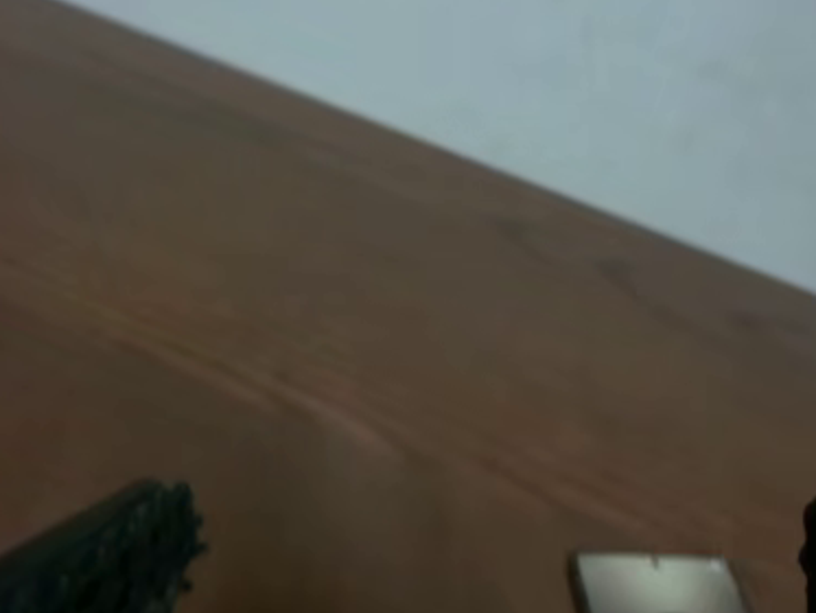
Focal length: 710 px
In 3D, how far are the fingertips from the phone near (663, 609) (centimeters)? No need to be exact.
23
